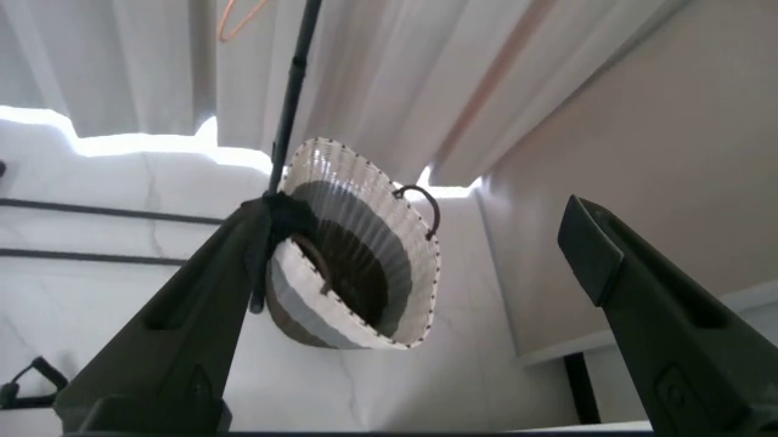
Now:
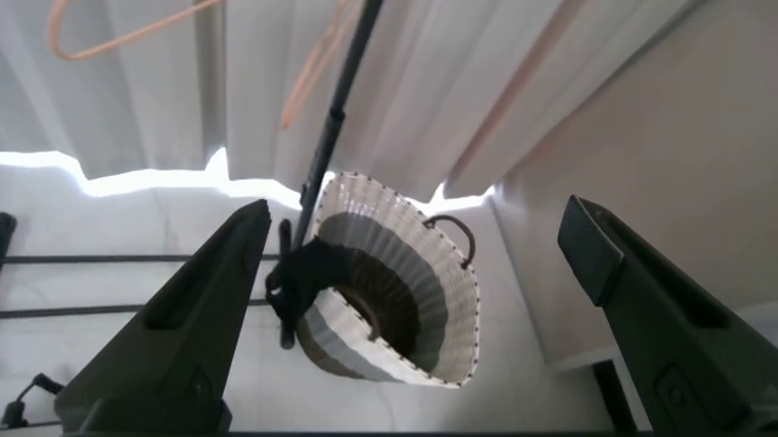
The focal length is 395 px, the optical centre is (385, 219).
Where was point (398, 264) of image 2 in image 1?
[369, 237]
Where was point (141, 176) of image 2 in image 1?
[132, 139]
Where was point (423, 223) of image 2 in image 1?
[393, 194]
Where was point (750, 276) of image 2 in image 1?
[714, 268]
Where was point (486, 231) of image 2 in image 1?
[470, 223]
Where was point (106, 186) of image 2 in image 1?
[96, 146]
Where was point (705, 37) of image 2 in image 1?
[686, 34]
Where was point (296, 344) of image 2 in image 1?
[264, 308]
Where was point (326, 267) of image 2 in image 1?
[286, 217]
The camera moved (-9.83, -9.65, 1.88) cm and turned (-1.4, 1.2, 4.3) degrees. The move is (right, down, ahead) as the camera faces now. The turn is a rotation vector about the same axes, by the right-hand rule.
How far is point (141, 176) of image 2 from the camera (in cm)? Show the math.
In image 1: (132, 139)
Lens distortion: small
With the camera's turn undone = (132, 139) rotated by (1.4, -1.2, -4.3) degrees = (113, 148)
Disparity in x = 113 - 141 = -28 px
Pixels from centre = 113 - 385 = -272 px
Depth = (focal length * move right - pixels from centre * move ahead) / disparity = (395 * (-9.83) - (-272) * 1.88) / (-28) = (-3882.85 - (-511.36)) / (-28) = -3371.49 / (-28) = 120.4 cm
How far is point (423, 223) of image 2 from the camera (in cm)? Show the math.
In image 1: (393, 194)
Lens distortion: small
With the camera's turn undone = (393, 194) rotated by (1.4, -1.2, -4.3) degrees = (382, 184)
Disparity in x = 382 - 423 = -41 px
Pixels from centre = 382 - 385 = -3 px
Depth = (focal length * move right - pixels from centre * move ahead) / disparity = (395 * (-9.83) - (-3) * 1.88) / (-41) = (-3882.85 - (-5.64)) / (-41) = -3877.21 / (-41) = 94.6 cm
